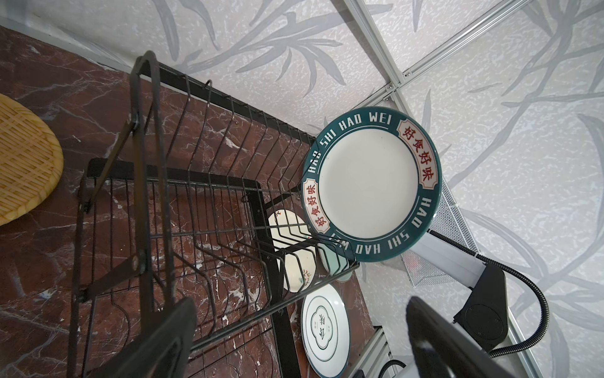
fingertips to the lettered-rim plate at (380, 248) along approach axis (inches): 6
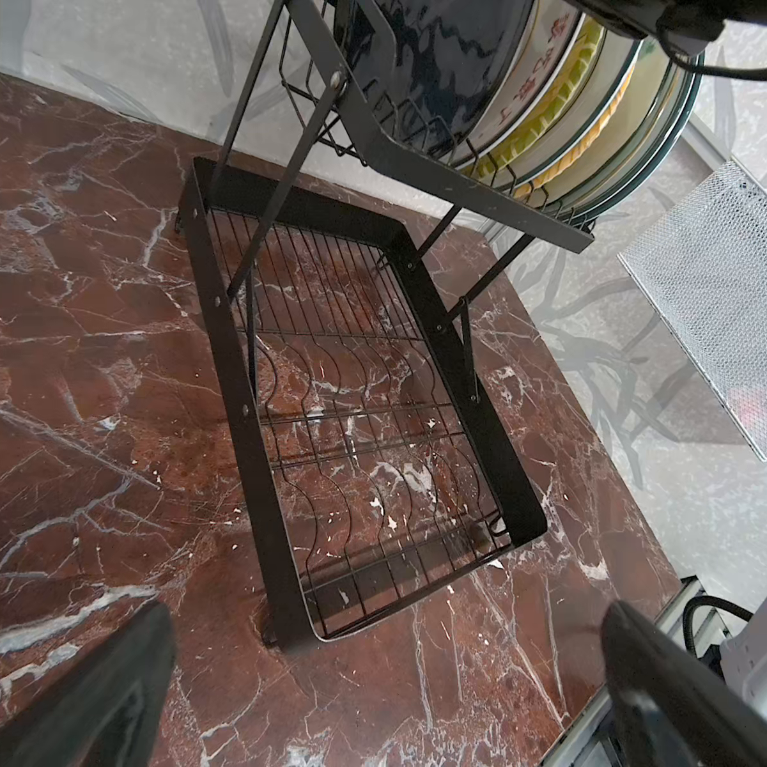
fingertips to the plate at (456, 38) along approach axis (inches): 11
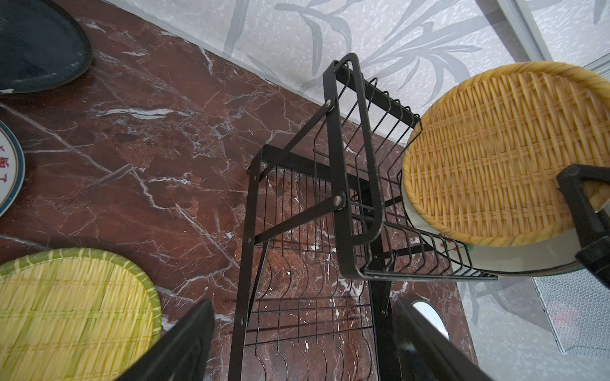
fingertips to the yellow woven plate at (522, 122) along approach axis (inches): 6
